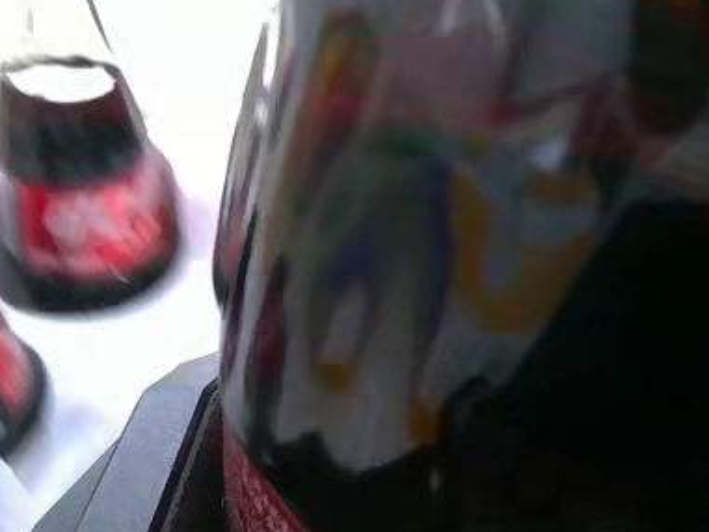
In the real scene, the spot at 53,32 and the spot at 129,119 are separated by 0.038 m, point to point.
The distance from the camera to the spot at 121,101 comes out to 0.245 m.
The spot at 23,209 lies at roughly 0.241 m from the camera.
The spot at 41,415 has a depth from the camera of 0.229 m.
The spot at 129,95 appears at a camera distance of 0.252 m.
